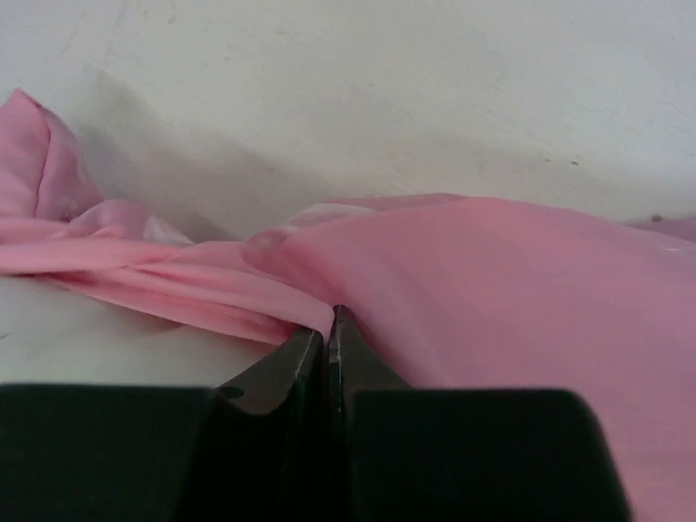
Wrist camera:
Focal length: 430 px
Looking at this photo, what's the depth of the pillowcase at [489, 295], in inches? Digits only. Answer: 8.0
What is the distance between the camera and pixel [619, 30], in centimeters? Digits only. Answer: 23.3
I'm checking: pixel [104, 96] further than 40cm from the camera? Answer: no
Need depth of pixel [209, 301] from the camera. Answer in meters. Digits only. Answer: 0.151
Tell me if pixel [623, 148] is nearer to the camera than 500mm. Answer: yes
